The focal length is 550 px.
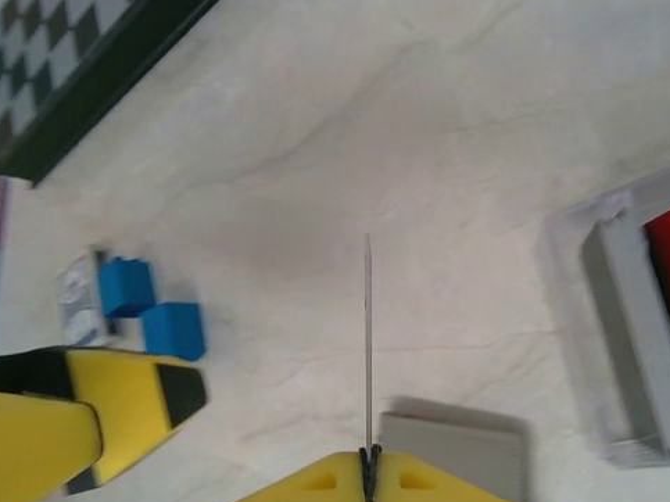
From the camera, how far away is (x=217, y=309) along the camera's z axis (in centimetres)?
40.7

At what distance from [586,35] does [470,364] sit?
0.17 m

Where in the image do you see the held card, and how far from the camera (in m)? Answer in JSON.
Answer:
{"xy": [458, 447], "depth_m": 0.266}

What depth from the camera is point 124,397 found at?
0.734ft

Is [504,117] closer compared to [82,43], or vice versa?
[504,117]

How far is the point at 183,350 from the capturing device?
1.287 ft

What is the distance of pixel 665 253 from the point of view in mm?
205

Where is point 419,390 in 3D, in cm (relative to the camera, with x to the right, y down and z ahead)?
(4.7, 7.8, 29.8)

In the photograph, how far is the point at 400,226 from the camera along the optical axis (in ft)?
1.04

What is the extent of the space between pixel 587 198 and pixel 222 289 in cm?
25.8

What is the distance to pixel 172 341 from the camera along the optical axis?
387mm

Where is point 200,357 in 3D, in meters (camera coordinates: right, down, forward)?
(-0.100, 0.079, 0.405)

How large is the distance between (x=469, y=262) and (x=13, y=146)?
0.48 metres

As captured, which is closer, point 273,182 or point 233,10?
point 273,182

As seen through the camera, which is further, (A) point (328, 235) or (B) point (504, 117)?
(A) point (328, 235)

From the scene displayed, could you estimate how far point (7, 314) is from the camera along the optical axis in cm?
61.5

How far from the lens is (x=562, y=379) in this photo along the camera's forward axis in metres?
0.25

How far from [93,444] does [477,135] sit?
0.24 meters
